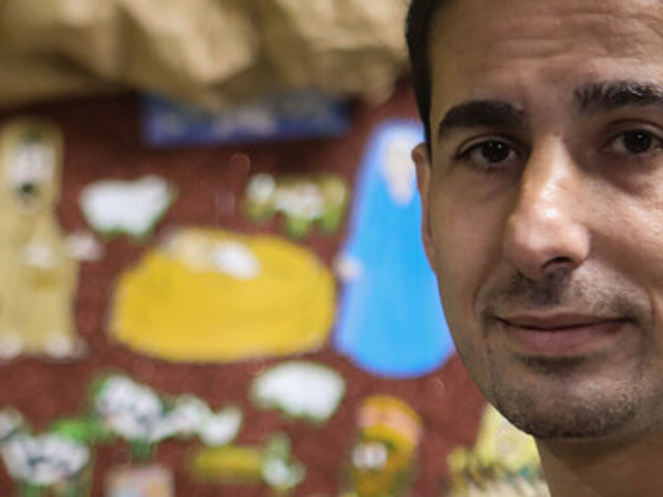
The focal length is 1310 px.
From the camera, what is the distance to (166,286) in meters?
2.31

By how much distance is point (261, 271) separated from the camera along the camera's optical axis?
2.31 meters

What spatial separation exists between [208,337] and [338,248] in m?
0.28

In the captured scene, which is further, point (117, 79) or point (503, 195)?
point (117, 79)

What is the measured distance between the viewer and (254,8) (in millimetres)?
2269

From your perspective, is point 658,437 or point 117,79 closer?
point 658,437

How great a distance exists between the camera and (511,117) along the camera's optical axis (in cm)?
87

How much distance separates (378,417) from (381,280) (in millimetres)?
242

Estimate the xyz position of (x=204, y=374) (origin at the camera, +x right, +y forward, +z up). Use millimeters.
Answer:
(-224, 2299, -223)

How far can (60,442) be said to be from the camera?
2280mm

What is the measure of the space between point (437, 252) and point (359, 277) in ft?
4.49

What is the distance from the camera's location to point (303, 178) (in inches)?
91.5

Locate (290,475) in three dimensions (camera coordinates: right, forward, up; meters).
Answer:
(-0.07, 2.27, -0.40)

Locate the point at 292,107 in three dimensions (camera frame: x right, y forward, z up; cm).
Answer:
(-7, 232, 25)

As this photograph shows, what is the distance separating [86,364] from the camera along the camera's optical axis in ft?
7.54

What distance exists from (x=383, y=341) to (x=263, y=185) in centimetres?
35

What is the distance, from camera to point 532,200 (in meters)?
0.84

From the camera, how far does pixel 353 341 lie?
230 cm

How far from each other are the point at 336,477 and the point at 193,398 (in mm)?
287

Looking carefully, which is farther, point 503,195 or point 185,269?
point 185,269

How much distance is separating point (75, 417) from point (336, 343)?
1.57 feet
